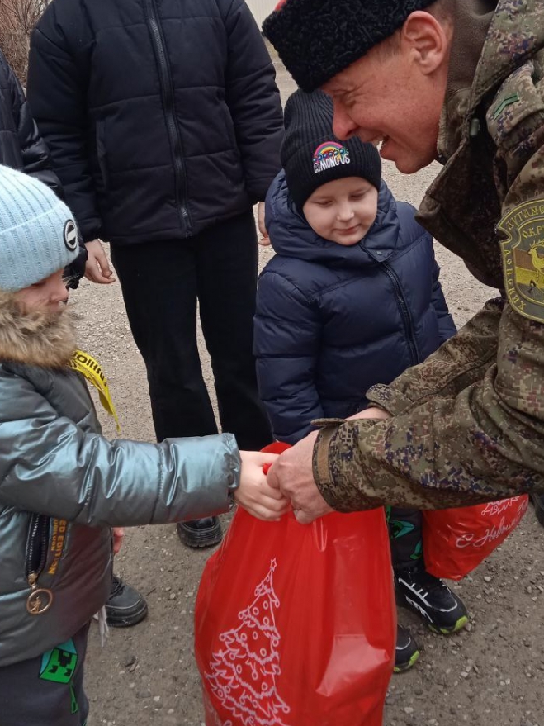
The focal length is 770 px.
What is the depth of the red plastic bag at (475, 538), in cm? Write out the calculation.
Opposite edges: (422, 527), (526, 510)
True span: about 30.4 cm
Span in pixels = sqrt((526 - 422)^2 + (527 - 510)^2) = 105 px
Distance = focal length * true span / span in pixels = 770 * 30.4 / 105 = 222.9 cm
